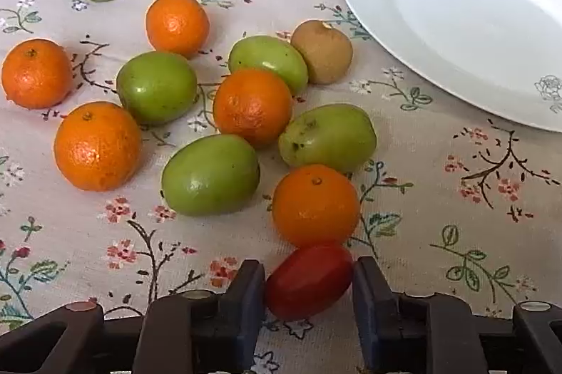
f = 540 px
Does the little red fruit located at column 309, row 278 span less than 0.01 meters in width? True or false?
=> False.
The orange located at column 314, row 205 doesn't move. Which direction in the frame, up or down, does the little red fruit located at column 309, row 278 have to travel to reach it?
=> Up.
